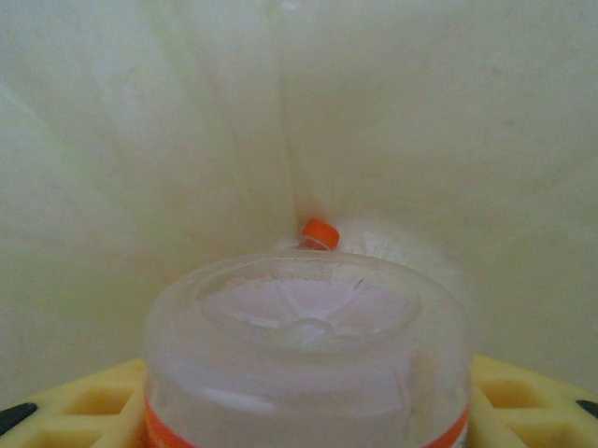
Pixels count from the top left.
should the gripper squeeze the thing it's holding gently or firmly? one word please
gently
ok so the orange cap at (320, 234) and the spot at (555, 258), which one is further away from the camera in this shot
the orange cap at (320, 234)
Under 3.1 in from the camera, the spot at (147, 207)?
nope
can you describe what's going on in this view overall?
a gripper with yellow fingers is holding a clear plastic bottle, with its base facing the camera. past it there's a pale, creased surface that looks like the inside of a bag or a liner. a bit of orange, which looks like a bottle cap, shows just beyond the held bottle.
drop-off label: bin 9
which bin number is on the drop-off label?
the label says bin 9.
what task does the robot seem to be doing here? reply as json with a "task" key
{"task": "placing a clear plastic bottle into a pale bag or lined bin"}
